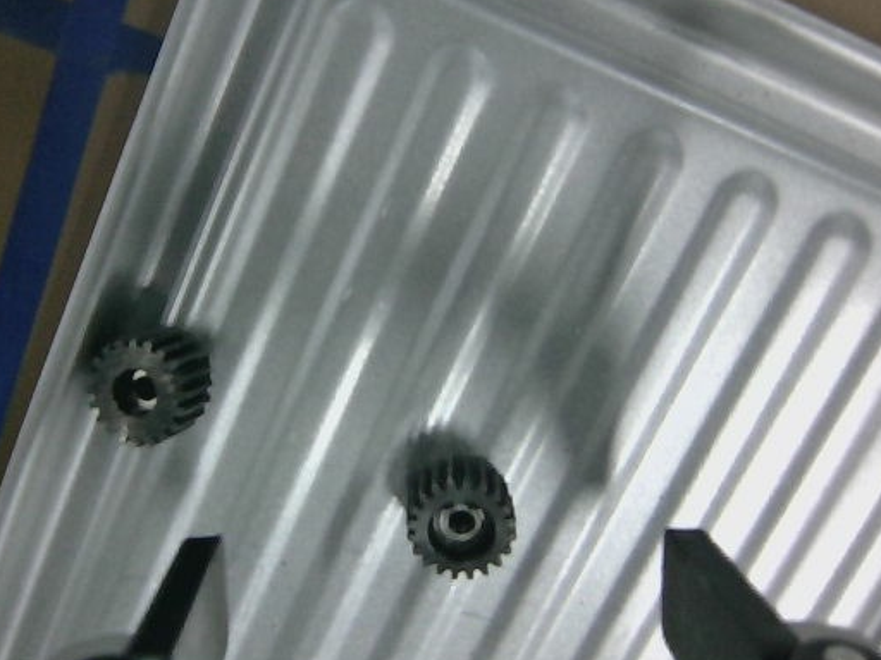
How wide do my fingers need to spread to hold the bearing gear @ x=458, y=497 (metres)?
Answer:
About 0.021 m across.
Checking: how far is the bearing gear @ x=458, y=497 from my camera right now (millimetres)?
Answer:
157 mm from the camera.
